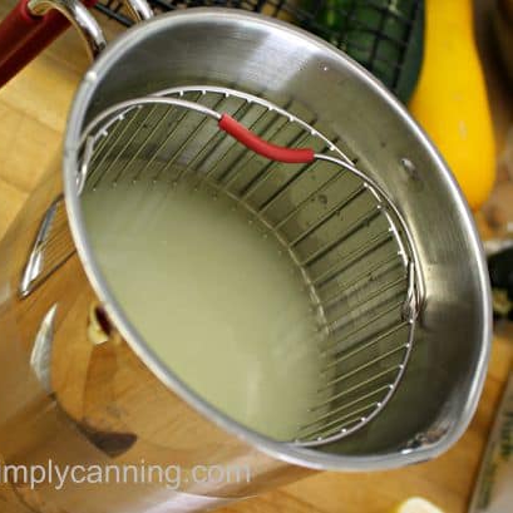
From the camera, how far is the curved wire handle near (270, 154)? [metres] Roughly is fine. about 0.65 metres
From where this photo was taken, how far away is the metal canning rack near (302, 222)? [metres] Roughly is fine. about 0.71 metres
what is distance of the red silicone grip on rack near (265, 144) to the camera
[metres] Roughly is fine. about 0.65 metres
What's the depth to the pot rim? [metres] Roughly is fine. about 0.52 metres
Which of the two, point (70, 271) or point (13, 131), is further from the camera? point (13, 131)
how far apart the red silicone grip on rack near (265, 144) and the metal canning rack near (302, 222)
[metres] Roughly is fine. about 0.08 metres
